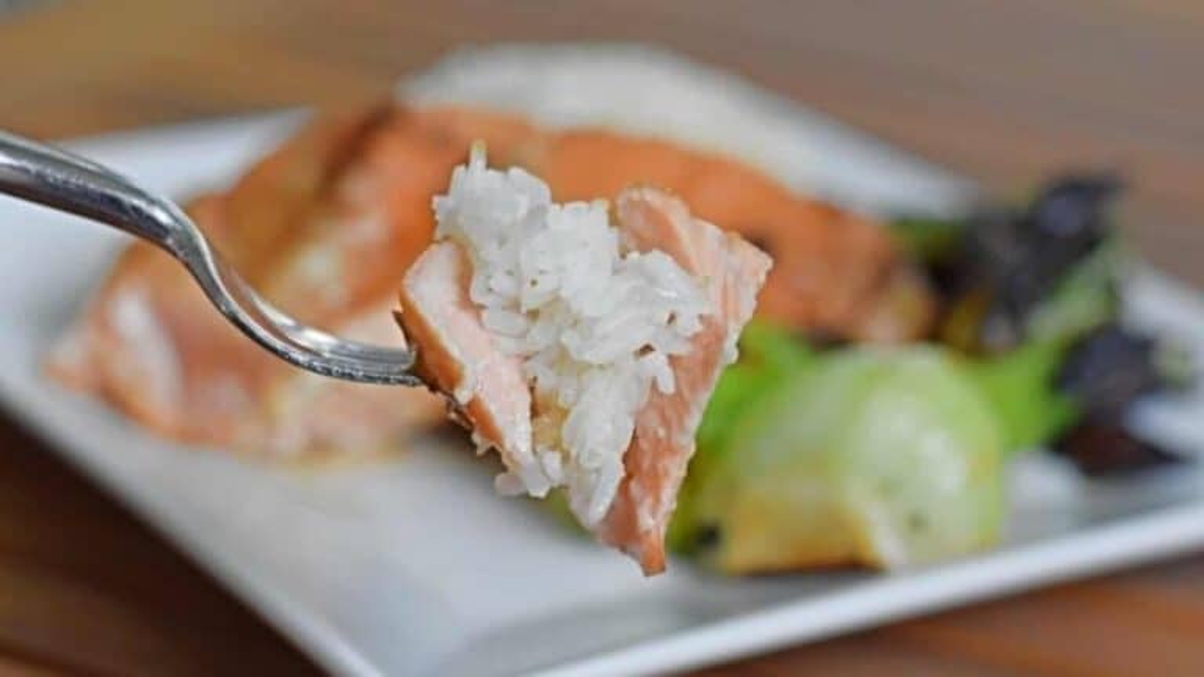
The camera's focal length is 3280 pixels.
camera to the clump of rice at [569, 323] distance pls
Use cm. about 41 centimeters
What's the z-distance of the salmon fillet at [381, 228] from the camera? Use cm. about 57 centimeters
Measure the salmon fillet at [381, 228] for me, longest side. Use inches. about 6 inches
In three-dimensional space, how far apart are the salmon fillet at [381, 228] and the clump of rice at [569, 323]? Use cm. about 17 centimeters
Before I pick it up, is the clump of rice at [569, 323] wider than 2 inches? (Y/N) N
